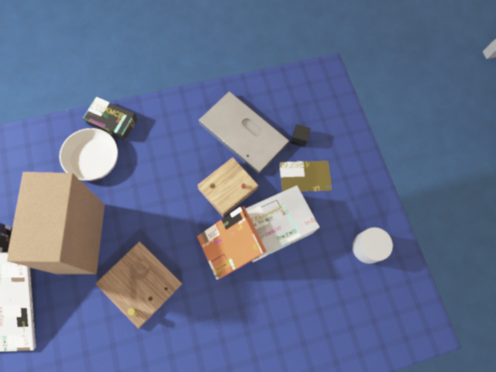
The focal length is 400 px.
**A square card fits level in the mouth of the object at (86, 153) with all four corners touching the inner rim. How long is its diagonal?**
about 3.5 inches

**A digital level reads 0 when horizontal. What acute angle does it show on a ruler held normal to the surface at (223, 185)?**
about 90 degrees

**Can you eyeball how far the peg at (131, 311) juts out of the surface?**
about 1.0 inches

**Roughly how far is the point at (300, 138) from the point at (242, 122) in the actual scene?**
about 4.1 inches

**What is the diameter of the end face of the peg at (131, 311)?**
about 0.4 inches

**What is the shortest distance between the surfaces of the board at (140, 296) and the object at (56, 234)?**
about 0.5 inches

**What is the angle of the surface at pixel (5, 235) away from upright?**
about 0 degrees

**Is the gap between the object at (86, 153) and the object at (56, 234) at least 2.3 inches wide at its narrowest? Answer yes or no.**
no

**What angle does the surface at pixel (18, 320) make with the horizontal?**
about 26 degrees

